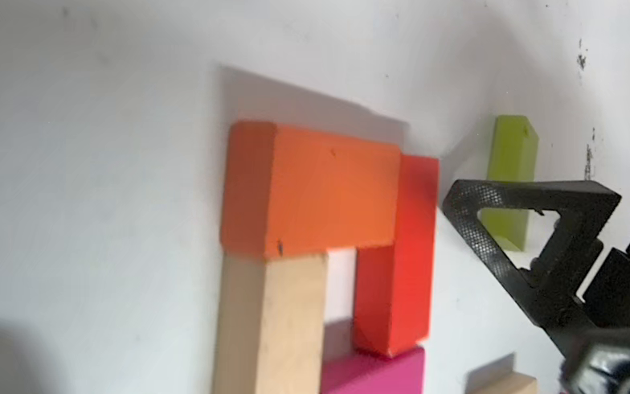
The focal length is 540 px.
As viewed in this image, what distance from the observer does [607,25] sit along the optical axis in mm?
500

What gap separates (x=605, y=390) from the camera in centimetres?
13.5

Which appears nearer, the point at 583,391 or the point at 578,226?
the point at 583,391

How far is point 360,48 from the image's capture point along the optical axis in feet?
0.574

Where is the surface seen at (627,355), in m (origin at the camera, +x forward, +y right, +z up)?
(0.131, 0.075, -0.035)

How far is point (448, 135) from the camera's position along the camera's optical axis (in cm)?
23.3

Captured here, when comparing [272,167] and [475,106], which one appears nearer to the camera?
[272,167]

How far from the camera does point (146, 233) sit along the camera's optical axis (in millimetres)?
119

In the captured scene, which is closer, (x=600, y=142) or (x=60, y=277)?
(x=60, y=277)

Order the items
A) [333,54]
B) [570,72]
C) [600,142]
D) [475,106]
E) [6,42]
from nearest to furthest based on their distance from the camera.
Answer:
[6,42], [333,54], [475,106], [570,72], [600,142]

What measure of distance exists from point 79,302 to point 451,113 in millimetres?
171

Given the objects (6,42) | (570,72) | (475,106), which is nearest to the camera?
(6,42)

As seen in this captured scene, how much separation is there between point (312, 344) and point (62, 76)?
85mm

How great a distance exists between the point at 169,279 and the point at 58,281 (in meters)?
0.025

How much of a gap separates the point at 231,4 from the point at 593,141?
441 mm

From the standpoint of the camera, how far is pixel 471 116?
0.827 ft

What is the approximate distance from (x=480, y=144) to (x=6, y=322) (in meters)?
0.218

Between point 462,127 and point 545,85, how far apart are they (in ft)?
0.451

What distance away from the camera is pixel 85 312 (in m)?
0.111

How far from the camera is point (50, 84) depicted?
0.099 m

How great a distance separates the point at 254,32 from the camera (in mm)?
137

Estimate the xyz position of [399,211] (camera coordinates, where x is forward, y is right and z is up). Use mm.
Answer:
(174, 28, -3)

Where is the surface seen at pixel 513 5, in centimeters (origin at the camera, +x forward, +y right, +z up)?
(28.7, 11.1, 10.1)
